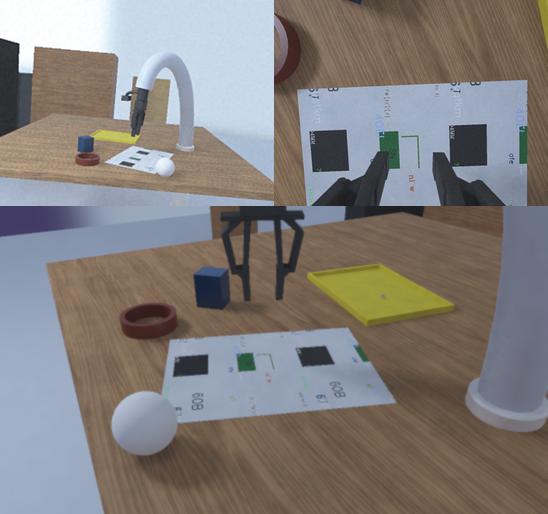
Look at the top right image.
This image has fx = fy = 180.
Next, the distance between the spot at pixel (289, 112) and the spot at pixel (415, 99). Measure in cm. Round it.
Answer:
Around 17cm.
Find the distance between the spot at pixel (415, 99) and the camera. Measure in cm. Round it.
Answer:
Roughly 23cm from the viewpoint.
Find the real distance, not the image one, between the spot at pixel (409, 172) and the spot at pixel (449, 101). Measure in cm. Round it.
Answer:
11cm or so.
